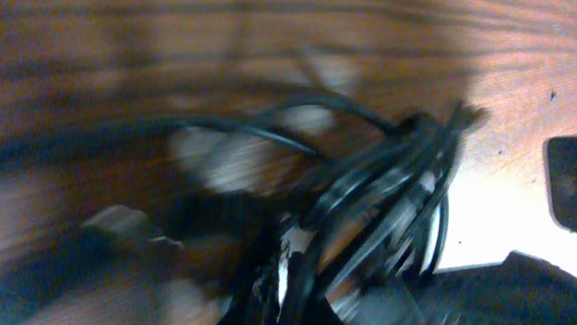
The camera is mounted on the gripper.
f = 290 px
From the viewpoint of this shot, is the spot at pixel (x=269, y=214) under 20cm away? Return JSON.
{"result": true}
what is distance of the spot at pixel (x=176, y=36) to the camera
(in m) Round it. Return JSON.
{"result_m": 0.06}
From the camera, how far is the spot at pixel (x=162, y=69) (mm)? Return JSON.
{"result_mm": 61}
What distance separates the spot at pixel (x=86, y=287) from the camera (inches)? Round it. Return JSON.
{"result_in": 3}
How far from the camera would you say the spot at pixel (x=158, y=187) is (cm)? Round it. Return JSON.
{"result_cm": 7}
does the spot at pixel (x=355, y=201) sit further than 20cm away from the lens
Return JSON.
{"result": false}
